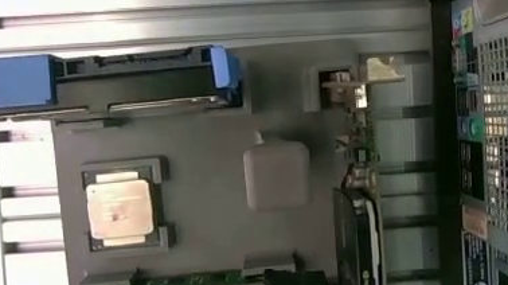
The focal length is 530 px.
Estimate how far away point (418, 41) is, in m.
0.381
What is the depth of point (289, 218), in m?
0.373
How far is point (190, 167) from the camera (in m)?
0.370
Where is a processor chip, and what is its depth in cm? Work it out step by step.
Position in the image: (118, 198)
Edges: (117, 174), (123, 245)
Size in pixels = sqrt((123 - 117)^2 + (245 - 174)^2) = 71 px
Physical size ≈ 4.8 cm
Distance from the camera = focal length * physical size / size in pixels = 530 * 4.8 / 71 = 35.8 cm
